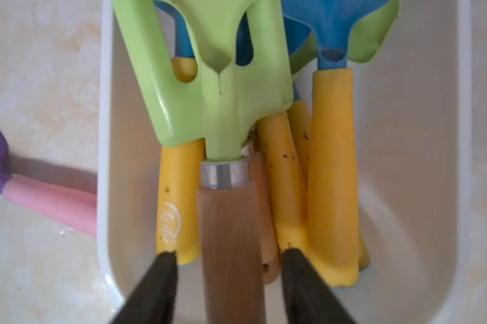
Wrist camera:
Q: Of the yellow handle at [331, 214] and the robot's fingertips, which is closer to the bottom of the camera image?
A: the robot's fingertips
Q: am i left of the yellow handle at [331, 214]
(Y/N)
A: Y
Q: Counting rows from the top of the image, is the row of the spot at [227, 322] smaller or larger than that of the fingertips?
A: larger
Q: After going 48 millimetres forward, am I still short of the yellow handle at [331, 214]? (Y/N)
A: N
